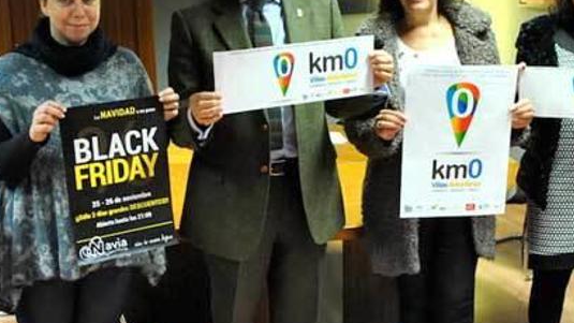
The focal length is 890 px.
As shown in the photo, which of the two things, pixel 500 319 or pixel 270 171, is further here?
pixel 500 319

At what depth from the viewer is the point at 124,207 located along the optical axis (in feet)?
7.05

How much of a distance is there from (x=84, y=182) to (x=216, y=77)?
39 centimetres

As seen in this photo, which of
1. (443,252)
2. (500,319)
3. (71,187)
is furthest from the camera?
(500,319)

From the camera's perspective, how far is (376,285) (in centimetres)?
347

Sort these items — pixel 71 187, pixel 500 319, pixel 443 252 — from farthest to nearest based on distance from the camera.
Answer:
1. pixel 500 319
2. pixel 443 252
3. pixel 71 187

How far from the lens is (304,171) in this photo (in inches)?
86.9

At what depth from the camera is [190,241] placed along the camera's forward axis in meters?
2.32

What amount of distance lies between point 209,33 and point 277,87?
0.21 meters

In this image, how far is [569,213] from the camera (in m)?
2.44

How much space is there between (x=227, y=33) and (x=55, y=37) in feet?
1.31

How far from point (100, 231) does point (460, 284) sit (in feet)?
3.29

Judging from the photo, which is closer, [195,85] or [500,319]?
[195,85]

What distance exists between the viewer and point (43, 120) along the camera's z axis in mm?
1959

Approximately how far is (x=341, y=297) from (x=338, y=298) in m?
0.10

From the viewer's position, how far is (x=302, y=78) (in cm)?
217

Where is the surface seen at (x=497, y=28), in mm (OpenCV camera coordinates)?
(1498, -948, 6282)

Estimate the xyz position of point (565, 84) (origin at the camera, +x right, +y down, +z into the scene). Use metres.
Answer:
(0.74, -0.21, 2.35)

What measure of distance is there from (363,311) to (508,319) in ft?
1.97

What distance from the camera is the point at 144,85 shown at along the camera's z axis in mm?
2178

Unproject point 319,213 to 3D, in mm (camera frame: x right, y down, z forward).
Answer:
(81, 129, 2246)

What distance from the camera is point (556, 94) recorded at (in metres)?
2.36
